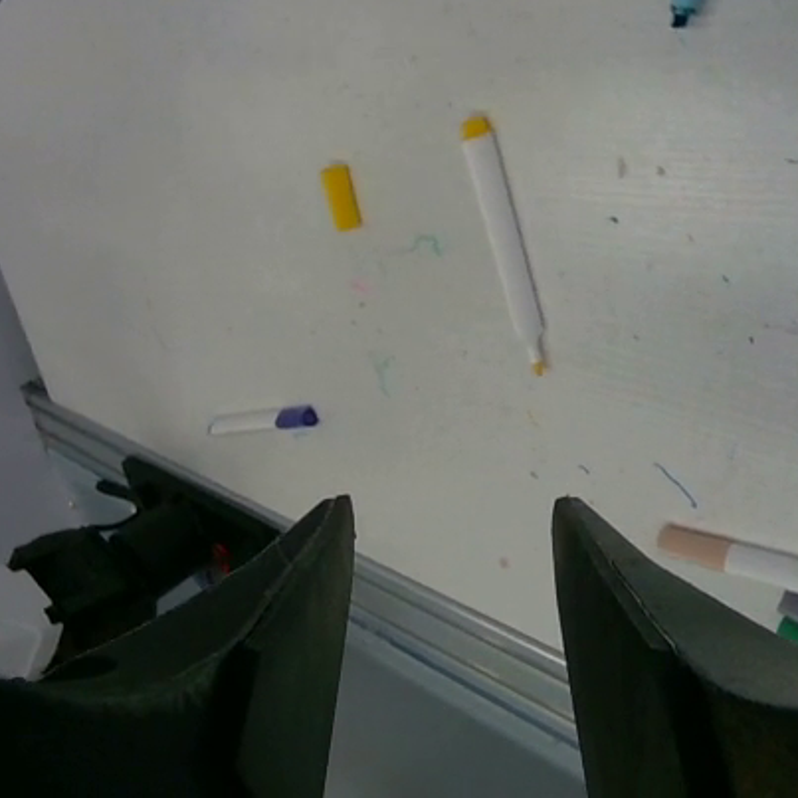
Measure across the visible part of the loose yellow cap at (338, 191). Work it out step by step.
Actual size ~ 3.2 cm
Opposite edges: (332, 164), (348, 229)
Size in the image = sqrt((348 - 332)**2 + (229 - 164)**2) = 67 px
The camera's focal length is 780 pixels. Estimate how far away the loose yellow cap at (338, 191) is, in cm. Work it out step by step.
Distance = focal length * actual size / size in the image = 780 * 3.2 / 67 = 37.3 cm
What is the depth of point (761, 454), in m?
0.295
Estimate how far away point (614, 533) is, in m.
0.117
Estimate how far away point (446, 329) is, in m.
0.377
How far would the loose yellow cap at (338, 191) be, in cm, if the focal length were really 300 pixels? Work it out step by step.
Distance = focal length * actual size / size in the image = 300 * 3.2 / 67 = 14.3 cm
